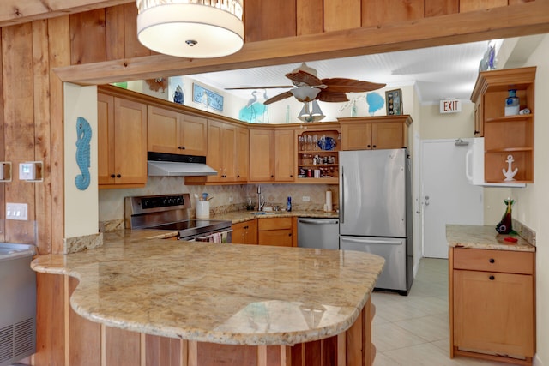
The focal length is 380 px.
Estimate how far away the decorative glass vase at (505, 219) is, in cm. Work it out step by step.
Opposite edges: (505, 199), (504, 234)
True size ≈ 30.7 cm
Size in pixels = √((505 - 504)² + (234 - 199)²) = 35 px
Depth = focal length × true size / size in pixels = 380 × 30.7 / 35 = 333.3 cm
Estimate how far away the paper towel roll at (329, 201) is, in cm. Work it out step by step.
Opposite edges: (328, 189), (329, 212)
True size ≈ 32.9 cm
Size in pixels = √((329 - 328)² + (212 - 189)²) = 23 px
Depth = focal length × true size / size in pixels = 380 × 32.9 / 23 = 543.6 cm
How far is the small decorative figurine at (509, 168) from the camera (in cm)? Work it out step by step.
Opposite edges: (513, 156), (504, 181)
True size ≈ 21.0 cm
Size in pixels = √((513 - 504)² + (181 - 156)²) = 27 px
Depth = focal length × true size / size in pixels = 380 × 21.0 / 27 = 295.6 cm
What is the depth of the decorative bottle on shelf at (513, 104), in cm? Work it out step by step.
Opposite edges: (512, 89), (512, 115)
True size ≈ 20.3 cm
Size in pixels = 115 - 89 = 26 px
Depth = focal length × true size / size in pixels = 380 × 20.3 / 26 = 296.7 cm
